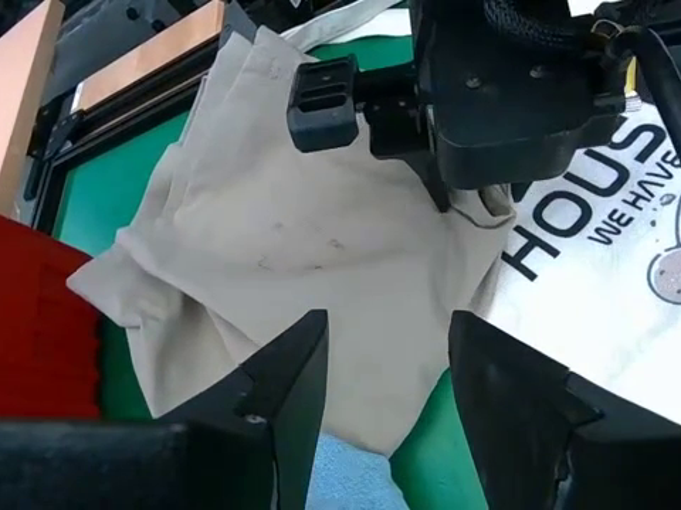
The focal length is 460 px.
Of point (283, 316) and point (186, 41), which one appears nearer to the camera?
point (283, 316)

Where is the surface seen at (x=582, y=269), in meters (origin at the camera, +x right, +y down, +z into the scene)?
(0.135, 0.008, 0.255)

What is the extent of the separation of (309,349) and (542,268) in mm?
217

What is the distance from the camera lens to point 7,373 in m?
0.322

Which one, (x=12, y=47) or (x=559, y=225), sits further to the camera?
(x=12, y=47)

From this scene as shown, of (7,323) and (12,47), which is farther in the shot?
(12,47)

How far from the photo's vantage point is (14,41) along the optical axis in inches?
30.55

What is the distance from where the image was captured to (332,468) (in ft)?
0.878

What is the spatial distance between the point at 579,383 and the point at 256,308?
24.6 centimetres

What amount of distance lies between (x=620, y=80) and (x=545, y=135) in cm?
3.1

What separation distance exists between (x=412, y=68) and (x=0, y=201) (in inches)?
23.40

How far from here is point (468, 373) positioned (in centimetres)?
9.1

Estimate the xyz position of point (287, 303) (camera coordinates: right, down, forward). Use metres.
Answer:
(-0.035, 0.032, 0.302)

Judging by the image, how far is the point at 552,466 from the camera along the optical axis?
2.41 inches

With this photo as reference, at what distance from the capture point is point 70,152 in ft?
1.904

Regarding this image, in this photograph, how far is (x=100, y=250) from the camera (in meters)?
0.490

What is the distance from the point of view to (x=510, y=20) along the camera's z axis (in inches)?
6.08

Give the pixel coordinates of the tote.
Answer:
(678, 184)
